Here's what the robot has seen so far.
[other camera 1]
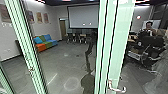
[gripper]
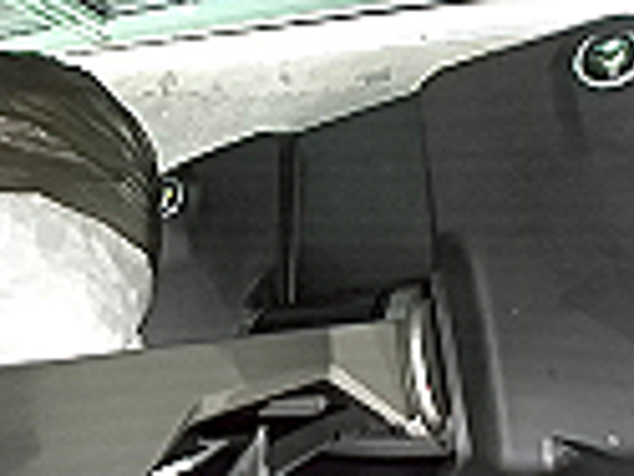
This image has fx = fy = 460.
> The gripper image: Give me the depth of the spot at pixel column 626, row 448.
That's 13.0 inches.
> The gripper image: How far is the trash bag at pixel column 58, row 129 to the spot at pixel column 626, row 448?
19.5 inches
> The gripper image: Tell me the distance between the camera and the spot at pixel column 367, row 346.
The spot at pixel column 367, row 346 sits about 12.2 inches away.
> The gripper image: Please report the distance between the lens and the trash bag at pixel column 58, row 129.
Looks like 14.4 inches.
